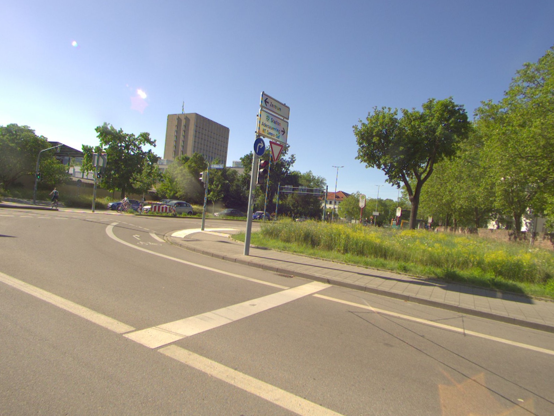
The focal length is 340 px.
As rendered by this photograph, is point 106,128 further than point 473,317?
Yes

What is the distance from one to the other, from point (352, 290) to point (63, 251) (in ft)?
24.2

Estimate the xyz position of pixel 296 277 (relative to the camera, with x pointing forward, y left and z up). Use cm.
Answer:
(948, -54, -185)

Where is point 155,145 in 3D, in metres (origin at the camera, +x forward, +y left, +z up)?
(54.47, 19.67, 9.72)

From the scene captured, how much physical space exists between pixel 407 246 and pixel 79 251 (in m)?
12.0

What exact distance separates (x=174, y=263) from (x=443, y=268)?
29.0 ft

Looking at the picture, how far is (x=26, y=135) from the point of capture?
36.7 metres

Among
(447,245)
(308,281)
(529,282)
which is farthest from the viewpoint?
(447,245)

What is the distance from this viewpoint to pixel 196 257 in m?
10.6

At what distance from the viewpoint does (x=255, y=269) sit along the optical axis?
9.77 metres

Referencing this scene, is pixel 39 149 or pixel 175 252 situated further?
pixel 39 149

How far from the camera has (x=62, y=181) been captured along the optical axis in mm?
45325

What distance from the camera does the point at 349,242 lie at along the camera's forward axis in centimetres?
1389

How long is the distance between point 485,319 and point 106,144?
179 ft

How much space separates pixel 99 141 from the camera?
53.7 meters

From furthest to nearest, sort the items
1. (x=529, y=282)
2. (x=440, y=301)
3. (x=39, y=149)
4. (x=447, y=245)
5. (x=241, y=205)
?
(x=241, y=205) > (x=39, y=149) > (x=447, y=245) > (x=529, y=282) > (x=440, y=301)

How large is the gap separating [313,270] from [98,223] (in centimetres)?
1154

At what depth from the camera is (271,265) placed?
10.3 metres

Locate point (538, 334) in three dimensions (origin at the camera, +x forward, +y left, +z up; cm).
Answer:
(663, -488, -228)

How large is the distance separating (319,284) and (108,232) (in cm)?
973

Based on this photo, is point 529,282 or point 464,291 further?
point 529,282

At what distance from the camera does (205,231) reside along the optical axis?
18065 mm

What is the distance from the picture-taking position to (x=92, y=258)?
8100 mm
